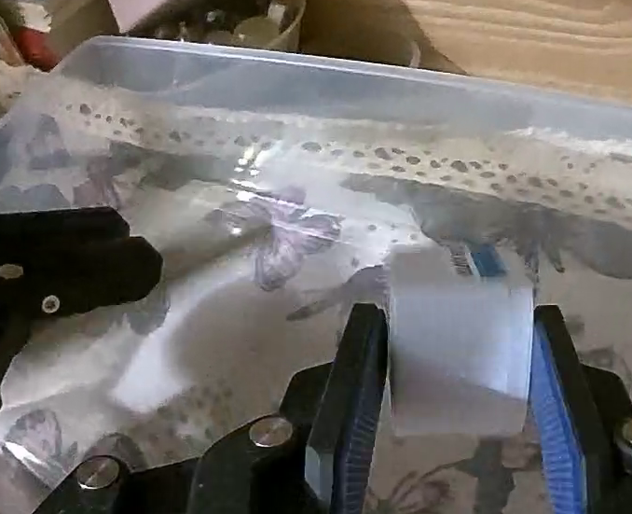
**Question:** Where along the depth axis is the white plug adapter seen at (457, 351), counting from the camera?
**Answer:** The camera is 111 mm from the white plug adapter seen at (457, 351).

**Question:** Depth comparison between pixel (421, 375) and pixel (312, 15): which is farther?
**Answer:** It would be pixel (312, 15).

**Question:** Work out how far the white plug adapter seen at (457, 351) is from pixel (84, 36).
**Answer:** roughly 255 mm

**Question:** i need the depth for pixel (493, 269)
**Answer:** It's 114 mm away.

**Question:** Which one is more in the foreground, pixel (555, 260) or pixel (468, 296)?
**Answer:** Closer: pixel (468, 296)

